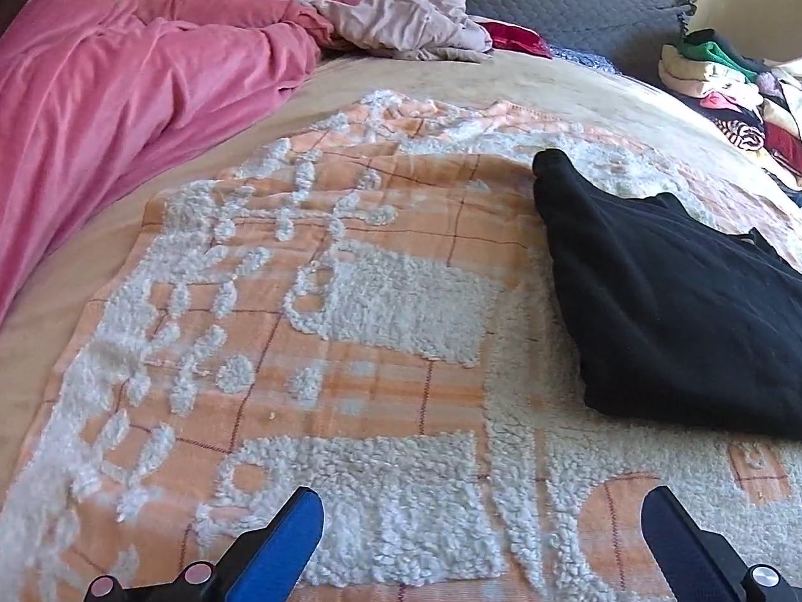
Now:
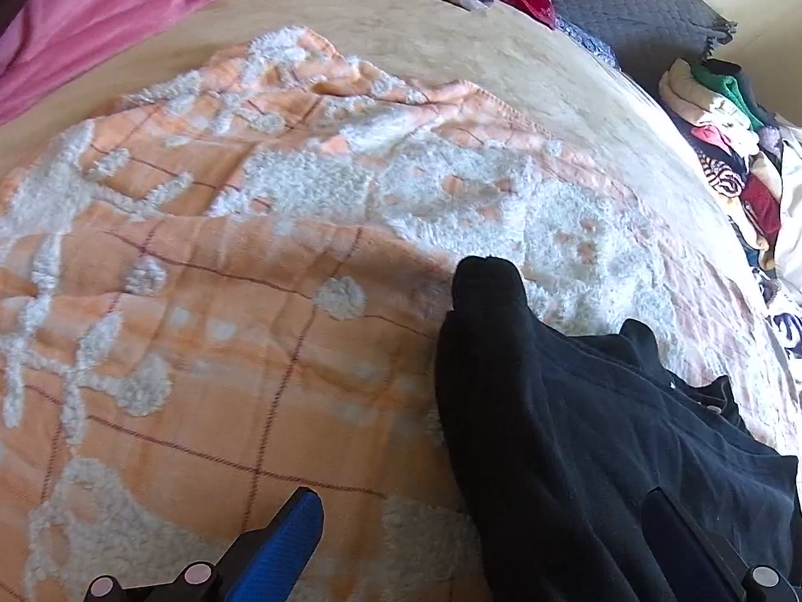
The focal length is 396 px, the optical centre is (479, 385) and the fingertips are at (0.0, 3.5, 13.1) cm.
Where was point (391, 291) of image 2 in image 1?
[504, 186]
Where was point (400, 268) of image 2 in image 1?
[504, 170]
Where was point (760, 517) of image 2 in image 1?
out of view
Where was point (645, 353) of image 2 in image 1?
[673, 205]
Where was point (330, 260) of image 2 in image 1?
[468, 169]
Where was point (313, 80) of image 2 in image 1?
[412, 114]
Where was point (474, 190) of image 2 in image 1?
[532, 149]
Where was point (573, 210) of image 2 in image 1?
[602, 155]
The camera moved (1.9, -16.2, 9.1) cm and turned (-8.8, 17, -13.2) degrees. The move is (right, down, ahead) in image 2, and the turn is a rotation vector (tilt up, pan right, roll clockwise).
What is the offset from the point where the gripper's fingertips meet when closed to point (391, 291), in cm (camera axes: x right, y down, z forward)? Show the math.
Match in image 1: (504, 186)
Lens distortion: too large to triangulate
Depth: about 16.9 cm
Right of the camera: about -3.9 cm
Down from the camera: about -4.2 cm
From the fingertips = (right, down, depth) - fingertips = (-3.9, -4.2, 16.9) - (0.0, 3.5, 13.1) = (-3.9, -7.7, 3.8) cm
Would closing now pinch that exact spot? no
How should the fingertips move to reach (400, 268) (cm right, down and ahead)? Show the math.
Match in image 1: (504, 170)
Lens distortion: too large to triangulate
Depth: about 16.3 cm
Right of the camera: about -3.4 cm
Down from the camera: about -5.1 cm
From the fingertips = (right, down, depth) - fingertips = (-3.4, -5.1, 16.3) - (0.0, 3.5, 13.1) = (-3.4, -8.6, 3.2) cm
Would closing now pinch that exact spot? no
